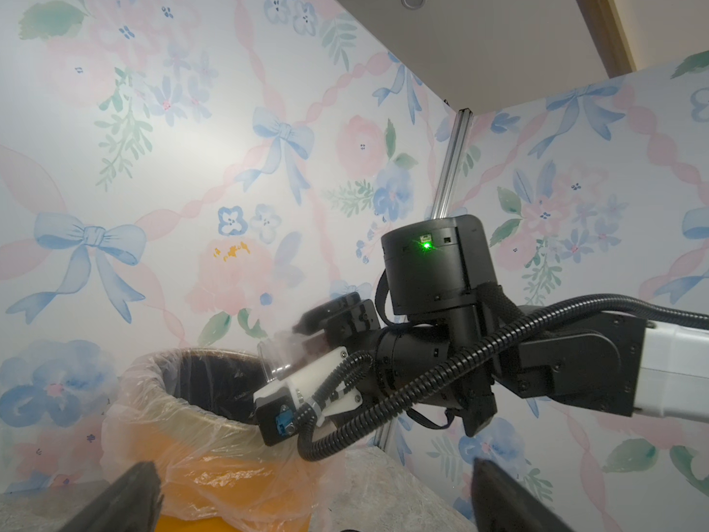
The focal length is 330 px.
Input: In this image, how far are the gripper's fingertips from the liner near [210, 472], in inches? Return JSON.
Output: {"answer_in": 8.2}
